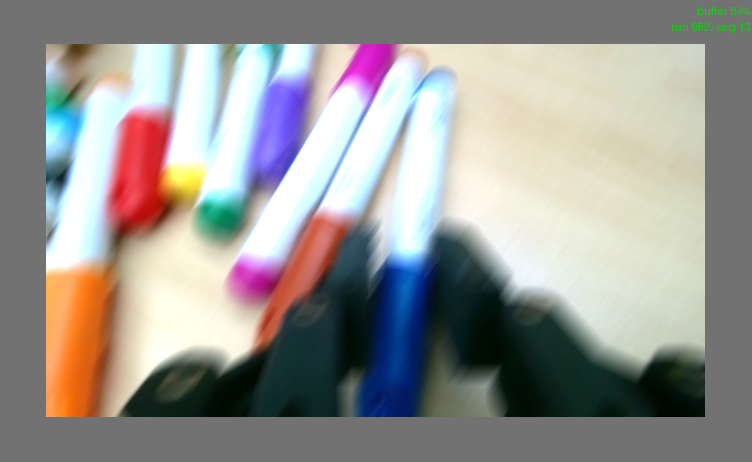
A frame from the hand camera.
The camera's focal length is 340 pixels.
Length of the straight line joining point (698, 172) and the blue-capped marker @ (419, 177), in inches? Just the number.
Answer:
5
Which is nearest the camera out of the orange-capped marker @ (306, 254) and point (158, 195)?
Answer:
orange-capped marker @ (306, 254)
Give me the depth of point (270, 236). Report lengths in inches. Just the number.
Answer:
4
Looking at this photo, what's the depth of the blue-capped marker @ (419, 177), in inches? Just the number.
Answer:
4
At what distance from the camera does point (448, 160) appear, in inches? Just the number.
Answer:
5
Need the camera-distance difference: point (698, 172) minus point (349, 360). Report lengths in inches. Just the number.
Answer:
2
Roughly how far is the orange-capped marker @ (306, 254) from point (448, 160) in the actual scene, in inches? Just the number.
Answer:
3
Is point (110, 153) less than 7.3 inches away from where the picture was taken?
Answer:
yes
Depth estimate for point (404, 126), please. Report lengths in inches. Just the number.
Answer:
6
